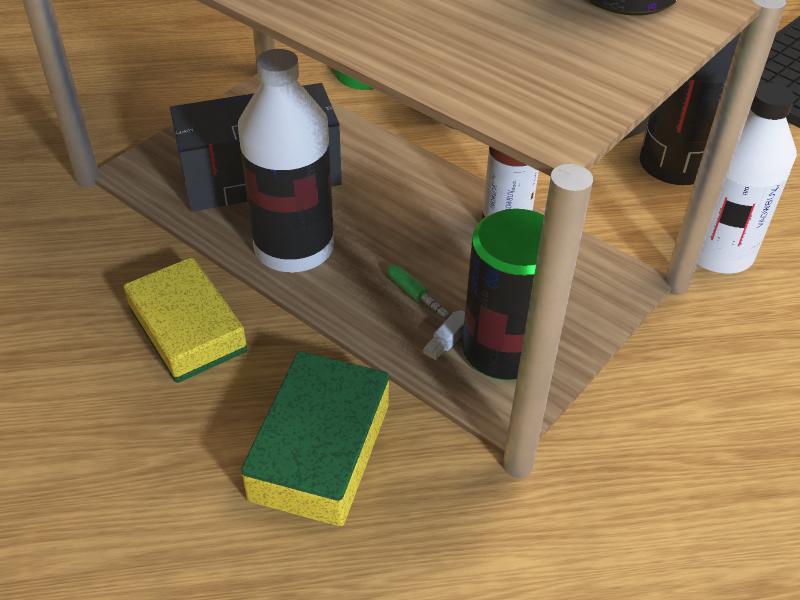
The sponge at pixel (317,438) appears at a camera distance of 65.0 cm.
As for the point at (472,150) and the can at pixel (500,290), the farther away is the point at (472,150).
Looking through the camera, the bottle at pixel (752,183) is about 74.9 cm away.
